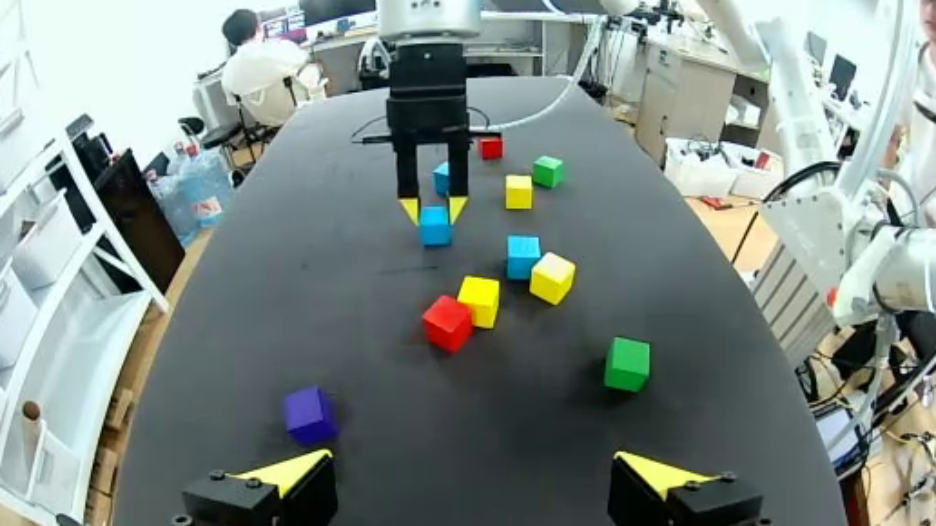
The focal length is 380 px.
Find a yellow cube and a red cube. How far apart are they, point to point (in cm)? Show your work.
Yellow cube: pixel (552, 278), depth ≈ 32.9 cm
Red cube: pixel (447, 320), depth ≈ 30.5 cm
Difference across the image ≈ 9.7 cm
Depth difference = 32.9 − 30.5 = 2.4 cm
Total distance = √(difference across the image² + depth difference²) = √(9.7² + 2.4²) = 10.0 cm
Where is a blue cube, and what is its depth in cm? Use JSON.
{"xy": [523, 251], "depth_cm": 35.3}
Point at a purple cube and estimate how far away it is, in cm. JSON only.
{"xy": [311, 423], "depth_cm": 25.0}
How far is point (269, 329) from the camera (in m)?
0.343
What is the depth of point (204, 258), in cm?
42.5
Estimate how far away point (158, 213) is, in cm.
138.5
